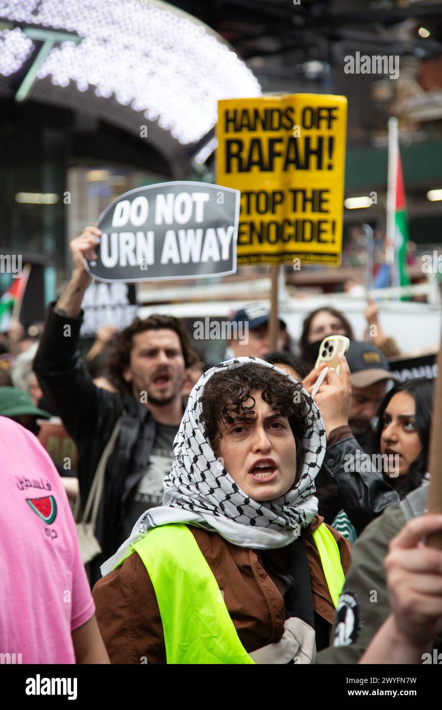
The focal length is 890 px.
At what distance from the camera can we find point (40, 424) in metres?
4.38

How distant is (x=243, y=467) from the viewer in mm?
2209

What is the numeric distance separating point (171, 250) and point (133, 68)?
651cm

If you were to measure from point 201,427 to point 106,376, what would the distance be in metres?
2.50

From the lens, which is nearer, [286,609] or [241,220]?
[286,609]

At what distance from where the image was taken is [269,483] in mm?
2193

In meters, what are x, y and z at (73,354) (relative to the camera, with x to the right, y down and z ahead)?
(-0.60, 0.00, 3.63)

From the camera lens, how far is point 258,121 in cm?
455

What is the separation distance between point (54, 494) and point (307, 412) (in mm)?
870

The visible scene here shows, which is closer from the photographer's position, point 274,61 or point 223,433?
point 223,433

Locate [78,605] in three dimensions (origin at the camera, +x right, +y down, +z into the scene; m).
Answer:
(-0.27, 0.48, 1.73)

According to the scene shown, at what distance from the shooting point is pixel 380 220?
3191cm

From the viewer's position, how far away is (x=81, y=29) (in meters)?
9.23

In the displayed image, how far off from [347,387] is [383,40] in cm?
1400

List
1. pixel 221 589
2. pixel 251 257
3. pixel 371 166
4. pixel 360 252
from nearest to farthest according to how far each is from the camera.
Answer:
1. pixel 221 589
2. pixel 251 257
3. pixel 360 252
4. pixel 371 166

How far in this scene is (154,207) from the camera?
4035 millimetres

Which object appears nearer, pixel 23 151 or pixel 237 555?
pixel 237 555

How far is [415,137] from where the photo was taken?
30.6 metres

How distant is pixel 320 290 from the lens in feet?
61.6

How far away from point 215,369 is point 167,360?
5.45ft

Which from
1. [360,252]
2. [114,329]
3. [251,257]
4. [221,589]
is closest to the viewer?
[221,589]

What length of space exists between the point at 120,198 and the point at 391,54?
13.2m

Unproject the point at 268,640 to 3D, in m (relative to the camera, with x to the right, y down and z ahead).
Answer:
(0.11, 0.65, 2.05)
